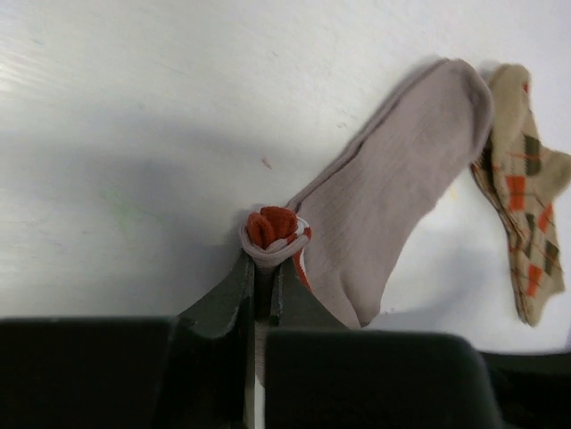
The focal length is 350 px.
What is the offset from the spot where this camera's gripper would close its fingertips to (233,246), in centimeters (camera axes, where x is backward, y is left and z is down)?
(-0.8, 1.7, -0.4)

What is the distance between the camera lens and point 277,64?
0.15 metres

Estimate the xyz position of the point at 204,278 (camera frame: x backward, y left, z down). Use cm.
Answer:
(-15.2, 3.5, 2.7)

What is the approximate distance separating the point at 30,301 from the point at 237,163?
0.09 meters

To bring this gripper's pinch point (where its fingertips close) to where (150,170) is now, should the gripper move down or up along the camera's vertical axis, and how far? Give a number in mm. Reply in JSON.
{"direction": "up", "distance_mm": 35}

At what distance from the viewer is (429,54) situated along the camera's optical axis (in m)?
0.21

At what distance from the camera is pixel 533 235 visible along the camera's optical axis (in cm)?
33.6

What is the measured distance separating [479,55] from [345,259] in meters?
0.18

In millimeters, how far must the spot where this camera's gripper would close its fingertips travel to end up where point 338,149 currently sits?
70

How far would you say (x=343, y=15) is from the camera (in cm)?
16.6

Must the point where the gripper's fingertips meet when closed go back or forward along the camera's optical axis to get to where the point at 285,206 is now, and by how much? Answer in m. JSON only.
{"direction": "forward", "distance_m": 0.019}

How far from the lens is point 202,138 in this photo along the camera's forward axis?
139mm

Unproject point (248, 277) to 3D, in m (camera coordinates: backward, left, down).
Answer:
(-0.109, 0.011, 0.019)

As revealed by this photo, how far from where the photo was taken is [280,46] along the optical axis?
150 mm

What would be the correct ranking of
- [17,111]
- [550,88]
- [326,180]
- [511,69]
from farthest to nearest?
[550,88] → [511,69] → [326,180] → [17,111]

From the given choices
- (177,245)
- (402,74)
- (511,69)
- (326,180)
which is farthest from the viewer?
(511,69)

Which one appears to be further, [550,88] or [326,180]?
[550,88]

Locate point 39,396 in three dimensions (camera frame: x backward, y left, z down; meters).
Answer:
(-0.030, 0.021, 0.016)

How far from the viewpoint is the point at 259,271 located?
11.8cm

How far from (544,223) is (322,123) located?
30.7 centimetres

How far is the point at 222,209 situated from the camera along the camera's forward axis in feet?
0.49

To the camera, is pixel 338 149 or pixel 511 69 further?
pixel 511 69

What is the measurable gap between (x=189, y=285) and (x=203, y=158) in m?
0.05

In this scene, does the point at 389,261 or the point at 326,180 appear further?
the point at 389,261

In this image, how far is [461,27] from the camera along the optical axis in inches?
8.68

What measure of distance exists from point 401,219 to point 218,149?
12.5cm
